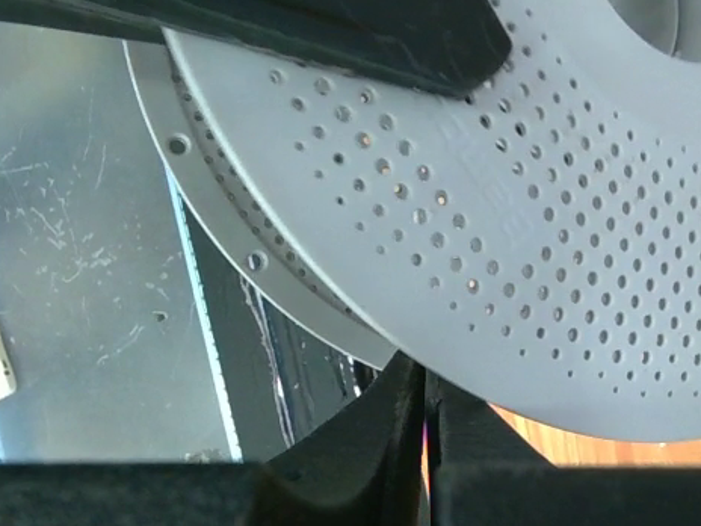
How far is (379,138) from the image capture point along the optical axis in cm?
9.4

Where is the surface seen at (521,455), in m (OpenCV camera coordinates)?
(0.021, 0.024, 0.078)

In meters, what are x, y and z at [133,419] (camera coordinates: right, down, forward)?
(-0.171, 0.127, 0.557)

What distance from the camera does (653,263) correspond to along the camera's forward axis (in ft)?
0.357

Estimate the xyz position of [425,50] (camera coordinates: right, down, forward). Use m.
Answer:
(0.010, -0.029, 0.089)

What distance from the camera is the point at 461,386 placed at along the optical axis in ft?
0.322

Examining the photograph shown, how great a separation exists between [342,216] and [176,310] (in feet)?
1.415

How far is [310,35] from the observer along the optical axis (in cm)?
8.4

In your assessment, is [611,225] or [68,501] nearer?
[68,501]

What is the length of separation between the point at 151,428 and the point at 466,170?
1.644ft

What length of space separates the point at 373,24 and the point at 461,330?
4.5 centimetres

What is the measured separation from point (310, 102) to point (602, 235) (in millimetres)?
53

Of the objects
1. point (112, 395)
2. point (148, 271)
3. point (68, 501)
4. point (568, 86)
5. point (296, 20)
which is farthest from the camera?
point (112, 395)

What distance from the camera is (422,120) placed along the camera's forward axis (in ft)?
0.315

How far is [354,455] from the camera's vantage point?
8.2 cm

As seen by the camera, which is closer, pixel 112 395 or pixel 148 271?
pixel 148 271

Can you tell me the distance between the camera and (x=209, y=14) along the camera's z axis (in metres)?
0.080

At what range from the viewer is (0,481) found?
0.119 ft

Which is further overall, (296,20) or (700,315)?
(700,315)

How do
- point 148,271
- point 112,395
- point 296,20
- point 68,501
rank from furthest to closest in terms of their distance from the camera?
point 112,395 > point 148,271 > point 296,20 > point 68,501

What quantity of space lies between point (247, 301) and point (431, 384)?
353 millimetres

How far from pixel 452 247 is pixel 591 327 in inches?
1.15

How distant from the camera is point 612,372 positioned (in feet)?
0.348
